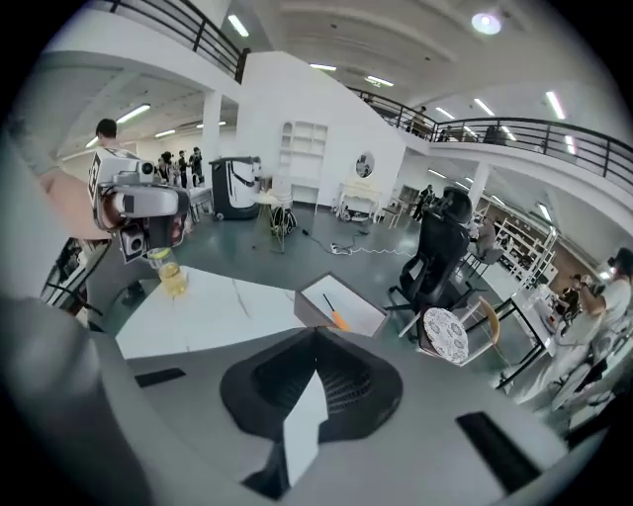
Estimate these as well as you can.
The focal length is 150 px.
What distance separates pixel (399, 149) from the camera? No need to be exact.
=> approx. 2.8 m
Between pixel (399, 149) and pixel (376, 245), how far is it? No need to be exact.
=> approx. 2.5 m
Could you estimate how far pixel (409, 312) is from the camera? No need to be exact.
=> approx. 1.4 m
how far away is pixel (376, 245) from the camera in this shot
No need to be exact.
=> approx. 2.5 m
